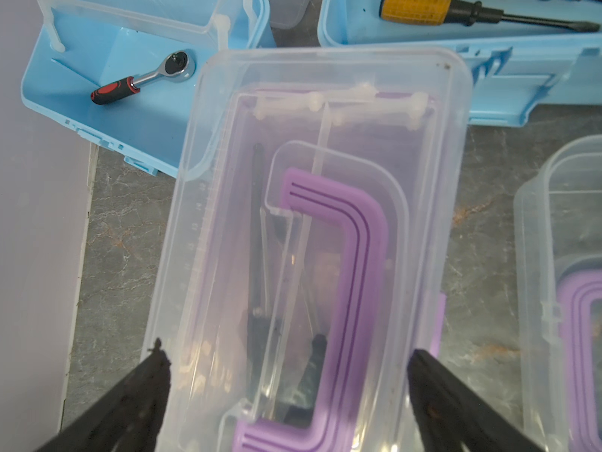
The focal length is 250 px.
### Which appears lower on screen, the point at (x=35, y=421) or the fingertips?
The point at (x=35, y=421)

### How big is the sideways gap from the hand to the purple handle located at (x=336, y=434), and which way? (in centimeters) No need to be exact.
Right: 2 cm

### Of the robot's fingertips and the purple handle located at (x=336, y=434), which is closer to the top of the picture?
The robot's fingertips

